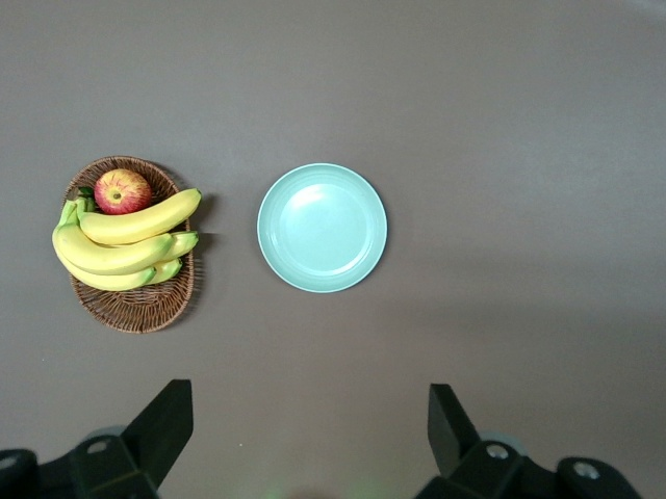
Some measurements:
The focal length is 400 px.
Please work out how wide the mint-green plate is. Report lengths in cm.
Roughly 19.8 centimetres.
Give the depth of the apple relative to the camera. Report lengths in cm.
About 57.4 centimetres.
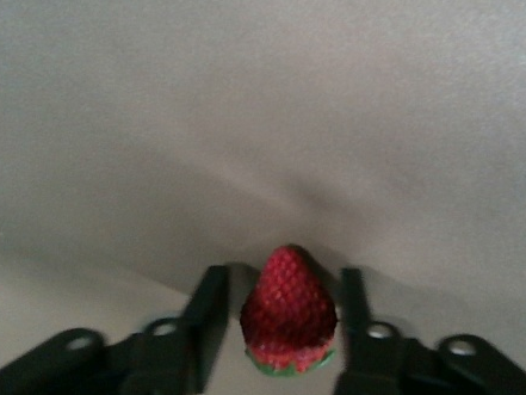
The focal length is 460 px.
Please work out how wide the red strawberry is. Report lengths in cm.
Roughly 2.8 centimetres.
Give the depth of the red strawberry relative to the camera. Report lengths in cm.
About 13.7 centimetres.
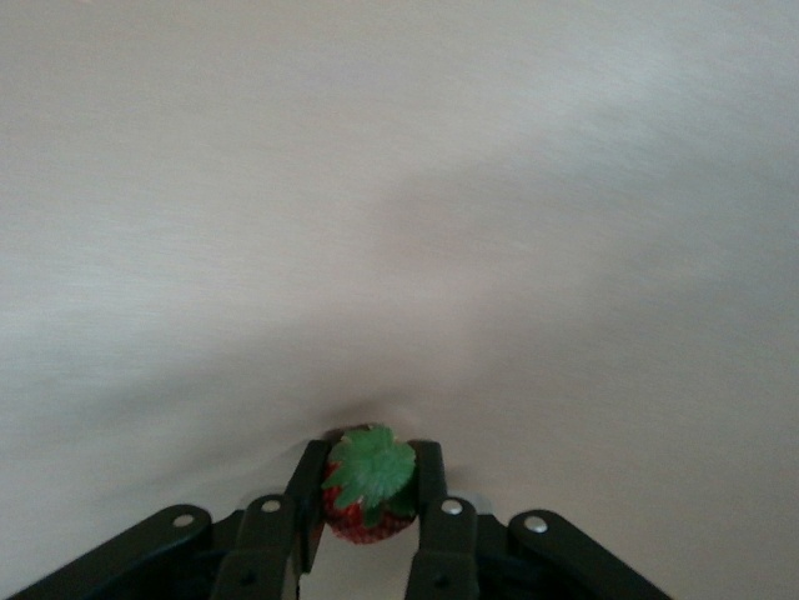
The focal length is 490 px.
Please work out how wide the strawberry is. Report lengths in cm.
Roughly 2.5 centimetres.
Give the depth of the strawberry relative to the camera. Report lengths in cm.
About 13.0 centimetres.
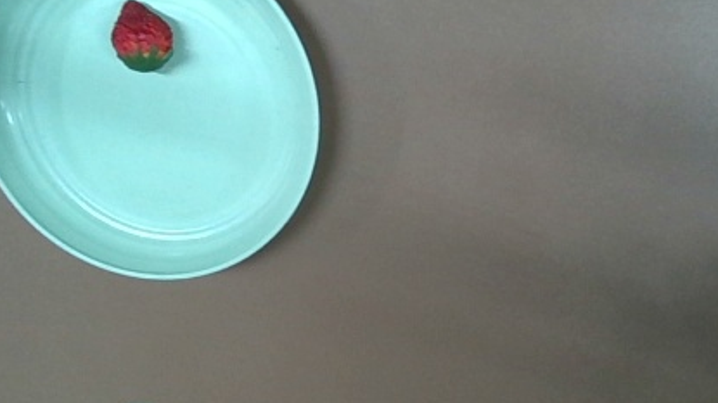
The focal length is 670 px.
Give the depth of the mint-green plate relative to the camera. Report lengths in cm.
About 40.1 centimetres.
